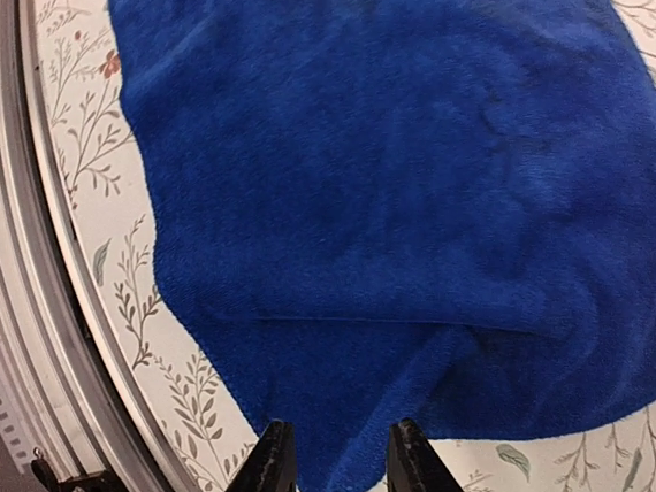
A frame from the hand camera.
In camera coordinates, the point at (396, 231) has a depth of 17.1cm.
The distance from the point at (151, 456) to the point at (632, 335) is 28.4cm.
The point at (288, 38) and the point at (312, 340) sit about 14.9cm from each other.
